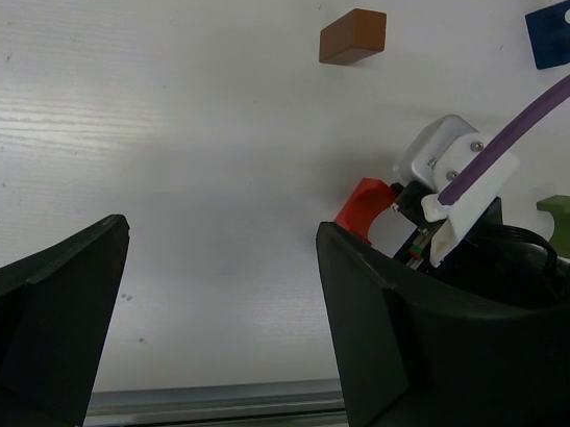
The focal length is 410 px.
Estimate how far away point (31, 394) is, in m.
0.081
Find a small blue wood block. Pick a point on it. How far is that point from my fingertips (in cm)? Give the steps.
Where the fingertips would meet: at (219, 226), depth ≈ 14.9 cm
Small blue wood block: at (547, 25), depth ≈ 40.4 cm
Ahead = object depth - fingertip depth = 40.4 - 14.9 = 25.5 cm
Right of the fingertips ≈ 31.7 cm
Down from the fingertips ≈ -17.2 cm
Distance = sqrt(ahead^2 + right^2 + down^2) = sqrt(25.5^2 + 31.7^2 + (-17.2)^2) = 44.2 cm
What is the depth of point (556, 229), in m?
0.443
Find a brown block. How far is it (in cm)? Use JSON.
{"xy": [355, 36], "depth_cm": 31.1}
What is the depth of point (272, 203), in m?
0.369
